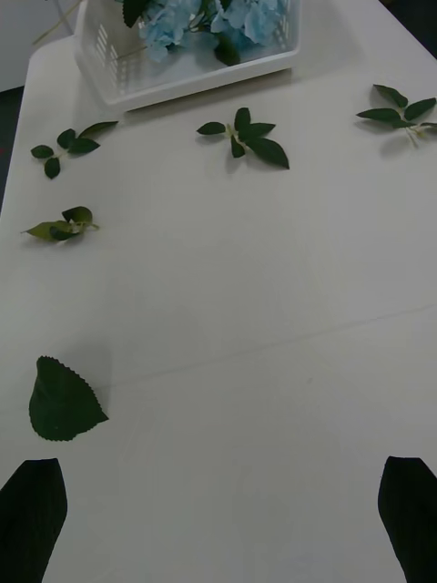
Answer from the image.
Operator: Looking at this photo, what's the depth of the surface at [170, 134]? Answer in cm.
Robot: Around 58.6 cm.
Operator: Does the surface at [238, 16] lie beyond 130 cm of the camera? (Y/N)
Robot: N.
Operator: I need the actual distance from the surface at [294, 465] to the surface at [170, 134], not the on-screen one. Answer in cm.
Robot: Around 51.4 cm.
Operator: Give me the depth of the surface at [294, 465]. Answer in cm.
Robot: Around 31.7 cm.
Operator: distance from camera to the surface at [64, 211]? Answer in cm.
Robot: Around 52.0 cm.
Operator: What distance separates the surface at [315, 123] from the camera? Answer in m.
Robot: Around 0.527 m.
